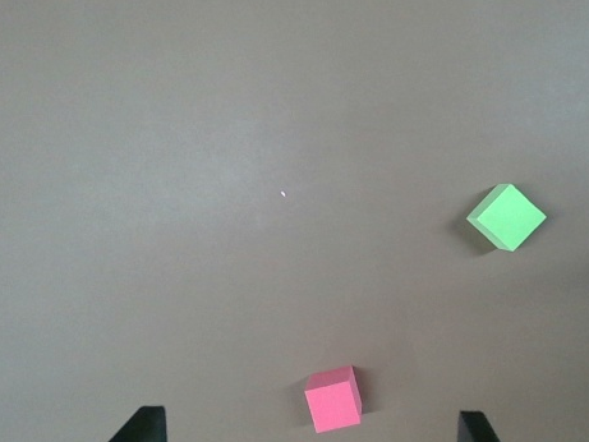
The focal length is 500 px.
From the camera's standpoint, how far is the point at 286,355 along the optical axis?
68.9 cm

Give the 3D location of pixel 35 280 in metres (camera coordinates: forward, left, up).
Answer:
(0.732, 0.365, -0.085)

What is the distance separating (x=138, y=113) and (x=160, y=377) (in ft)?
1.211

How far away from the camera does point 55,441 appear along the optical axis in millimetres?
747

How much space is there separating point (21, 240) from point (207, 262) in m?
0.267

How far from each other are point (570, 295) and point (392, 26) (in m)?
0.427

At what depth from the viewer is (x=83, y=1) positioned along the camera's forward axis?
2.277ft

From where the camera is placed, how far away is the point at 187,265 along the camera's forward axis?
2.294ft

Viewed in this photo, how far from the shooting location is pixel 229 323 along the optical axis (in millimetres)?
697

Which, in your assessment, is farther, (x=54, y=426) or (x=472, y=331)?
(x=54, y=426)

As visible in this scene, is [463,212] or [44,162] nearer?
[463,212]

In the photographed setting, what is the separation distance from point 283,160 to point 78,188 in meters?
0.286

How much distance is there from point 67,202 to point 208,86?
0.837 ft

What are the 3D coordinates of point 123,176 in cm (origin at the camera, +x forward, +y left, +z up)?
(70.3, 23.1, 5.9)

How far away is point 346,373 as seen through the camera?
25.77 inches

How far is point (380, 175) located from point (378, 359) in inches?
9.96

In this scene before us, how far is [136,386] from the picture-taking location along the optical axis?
0.723 metres

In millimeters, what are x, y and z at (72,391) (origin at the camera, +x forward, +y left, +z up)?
(738, 322, -249)

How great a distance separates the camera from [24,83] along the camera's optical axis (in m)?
0.713

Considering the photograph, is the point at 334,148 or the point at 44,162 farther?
the point at 44,162

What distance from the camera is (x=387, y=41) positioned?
0.641 meters
